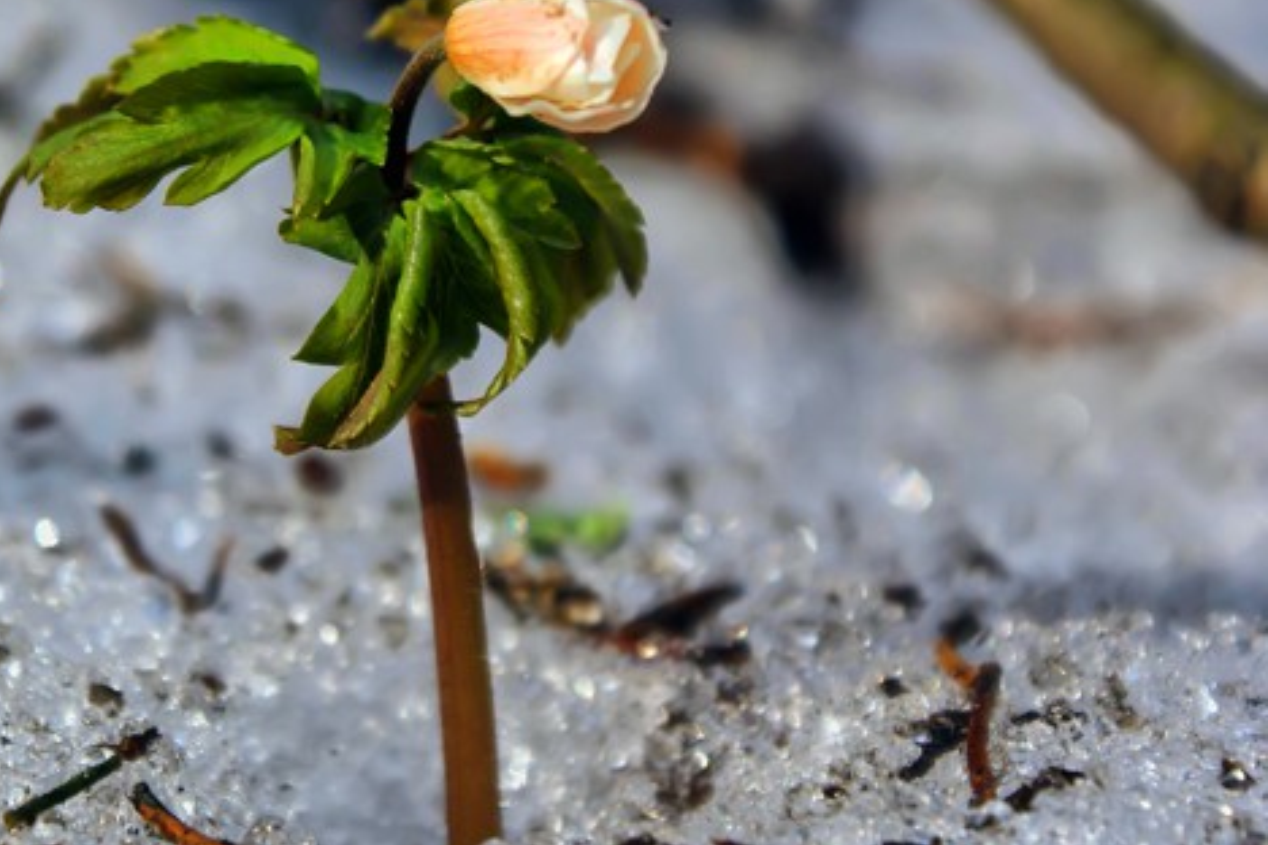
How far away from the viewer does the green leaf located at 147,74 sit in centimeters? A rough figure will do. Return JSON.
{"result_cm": 21}
